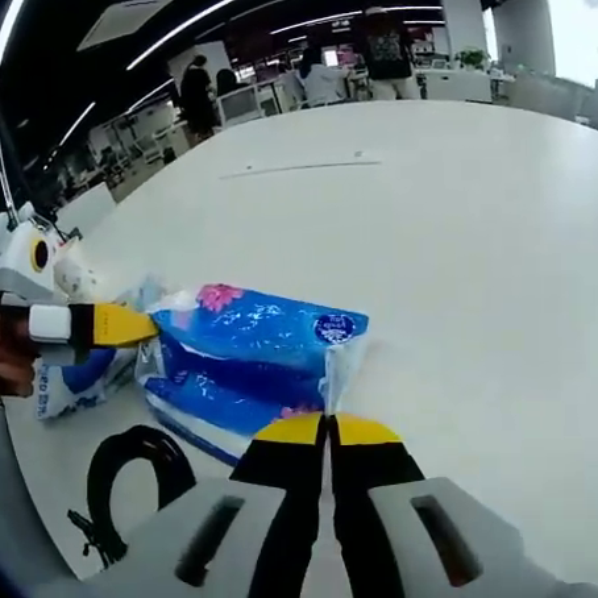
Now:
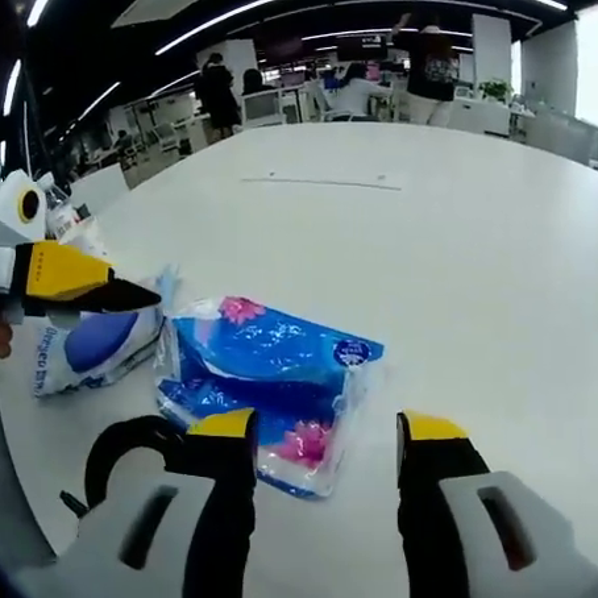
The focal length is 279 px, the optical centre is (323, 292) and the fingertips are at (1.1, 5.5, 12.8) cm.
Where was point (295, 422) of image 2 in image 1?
[282, 407]
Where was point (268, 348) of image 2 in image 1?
[246, 331]
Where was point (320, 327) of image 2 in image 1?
[300, 303]
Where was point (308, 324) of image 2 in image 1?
[287, 302]
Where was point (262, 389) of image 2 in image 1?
[242, 370]
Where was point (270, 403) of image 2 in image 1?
[252, 390]
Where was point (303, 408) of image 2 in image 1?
[289, 393]
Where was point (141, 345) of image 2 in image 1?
[128, 361]
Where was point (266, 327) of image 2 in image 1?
[244, 310]
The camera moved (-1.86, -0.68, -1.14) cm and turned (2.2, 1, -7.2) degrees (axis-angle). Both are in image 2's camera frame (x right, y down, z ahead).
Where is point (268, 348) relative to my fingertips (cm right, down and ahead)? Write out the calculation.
In image 1: (246, 331)
Lens distortion: small
With the camera's turn undone = (246, 331) rotated by (-2.2, -1, 7.2) degrees = (235, 332)
Disparity in x = 235 − 268 = -33 px
Pixels from centre = 235 − 323 = -88 px
Depth = (focal length × move right − pixels from centre × move ahead) / disparity = (279 × (-1.86) − (-88) × (-1.14)) / (-33) = (-518.94 − 100.32) / (-33) = -619.26 / (-33) = 18.8 cm
Right of the camera ≈ -3.8 cm
Down from the camera ≈ 3.9 cm
From the fingertips = (right, down, depth) − fingertips = (-3.8, 3.9, 18.8) − (1.1, 5.5, 12.8) = (-4.9, -1.6, 6.0) cm
Would the fingertips close on that exact spot? no
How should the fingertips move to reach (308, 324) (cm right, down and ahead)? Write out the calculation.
In image 1: (287, 302)
Lens distortion: small
With the camera's turn undone = (287, 302) rotated by (-2.2, -1, 7.2) degrees = (280, 308)
Disparity in x = 280 − 308 = -28 px
Pixels from centre = 280 − 323 = -43 px
Depth = (focal length × move right − pixels from centre × move ahead) / disparity = (279 × (-1.86) − (-43) × (-1.14)) / (-28) = (-518.94 − 49.02) / (-28) = -567.96 / (-28) = 20.3 cm
Right of the camera = (x − centre x) × depth / focal length = (308 − 323) × 20.3 / 279 = -1.1 cm
Down from the camera = (y − centre y) × depth / focal length = (324 − 292) × 20.3 / 279 = 2.3 cm
From the fingertips = (right, down, depth) − fingertips = (-1.1, 2.3, 20.3) − (1.1, 5.5, 12.8) = (-2.2, -3.2, 7.5) cm
Would the fingertips close on that exact spot? no
